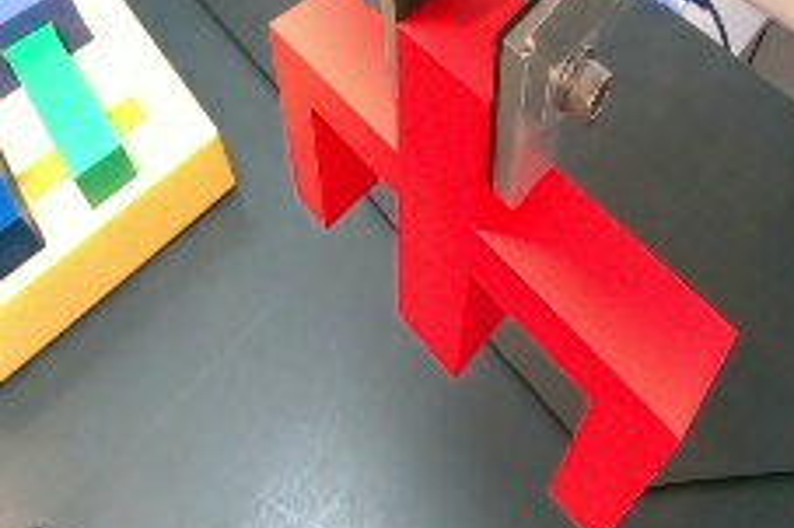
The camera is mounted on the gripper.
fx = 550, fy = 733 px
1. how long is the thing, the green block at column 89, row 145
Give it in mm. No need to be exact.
around 134mm
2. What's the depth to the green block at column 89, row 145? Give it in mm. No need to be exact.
391mm.
